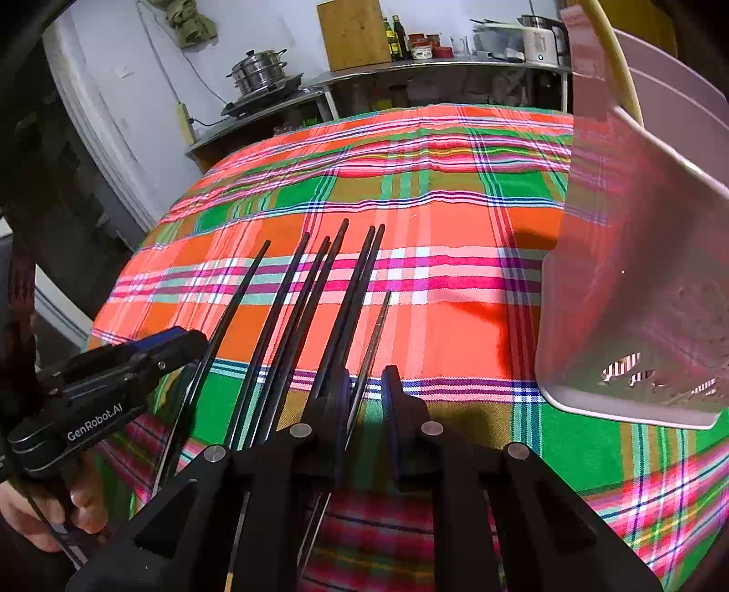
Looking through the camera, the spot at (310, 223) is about 209 mm away.
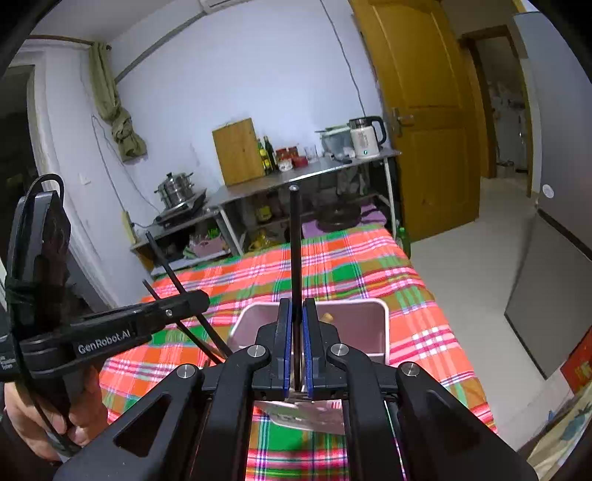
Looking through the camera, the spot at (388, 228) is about 1408 mm away.
